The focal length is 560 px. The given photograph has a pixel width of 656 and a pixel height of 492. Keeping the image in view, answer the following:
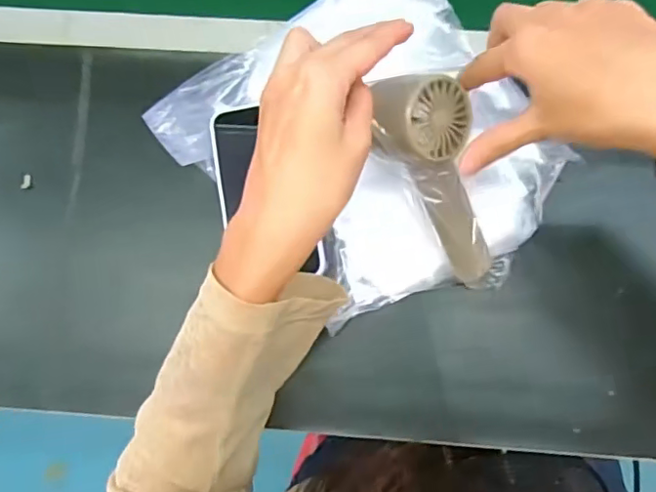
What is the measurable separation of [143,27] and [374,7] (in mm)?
201

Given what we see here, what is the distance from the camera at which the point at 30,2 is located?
0.83 metres

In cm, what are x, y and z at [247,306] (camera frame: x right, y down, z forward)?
(-4.3, 3.2, 30.3)

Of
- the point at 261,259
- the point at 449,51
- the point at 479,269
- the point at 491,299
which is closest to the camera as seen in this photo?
the point at 261,259

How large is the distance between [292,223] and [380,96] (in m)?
0.12

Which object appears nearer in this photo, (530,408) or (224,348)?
(224,348)

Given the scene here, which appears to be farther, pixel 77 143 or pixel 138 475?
pixel 77 143

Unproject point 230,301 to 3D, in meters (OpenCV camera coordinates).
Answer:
(-0.052, 0.030, 0.307)

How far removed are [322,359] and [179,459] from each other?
21.7 cm

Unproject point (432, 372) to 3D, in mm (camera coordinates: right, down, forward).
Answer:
(100, 121, 529)

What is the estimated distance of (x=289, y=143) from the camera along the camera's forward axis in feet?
0.95

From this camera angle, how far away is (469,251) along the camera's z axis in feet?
1.28

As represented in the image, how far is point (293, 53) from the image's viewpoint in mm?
314

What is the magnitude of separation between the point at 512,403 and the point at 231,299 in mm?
320

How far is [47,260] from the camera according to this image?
50.1 centimetres

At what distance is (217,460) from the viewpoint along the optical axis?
1.112 feet

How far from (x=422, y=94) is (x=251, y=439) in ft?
0.81

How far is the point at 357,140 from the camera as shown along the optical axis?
0.30 m

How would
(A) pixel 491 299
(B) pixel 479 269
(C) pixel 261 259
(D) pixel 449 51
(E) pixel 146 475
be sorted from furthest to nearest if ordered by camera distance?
(A) pixel 491 299 > (D) pixel 449 51 > (B) pixel 479 269 > (E) pixel 146 475 > (C) pixel 261 259

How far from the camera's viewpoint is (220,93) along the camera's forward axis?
473mm

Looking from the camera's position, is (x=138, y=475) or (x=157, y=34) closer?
(x=138, y=475)

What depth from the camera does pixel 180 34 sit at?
492 mm

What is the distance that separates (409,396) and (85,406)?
282mm
